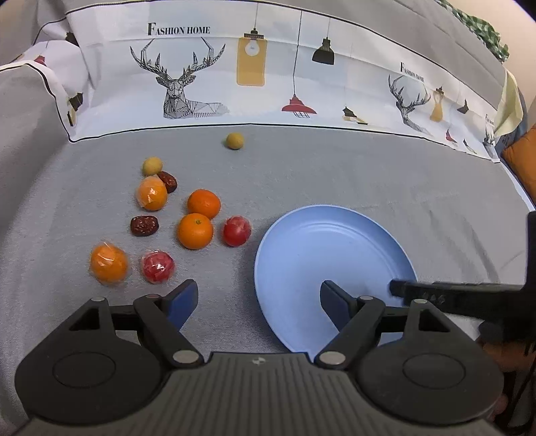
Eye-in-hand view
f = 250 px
- Width across the tomato near <237, 229>, please. (Unit: centimeters) Return JSON.
- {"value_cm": 2.9}
- Please report the distance between the lens and the tomato near <237, 229>. (Unit: centimeters) Return JSON.
- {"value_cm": 26.3}
- what is distance of the small yellow fruit near <153, 165> to the camera
(Unit: centimeters) Return JSON.
- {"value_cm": 29.9}
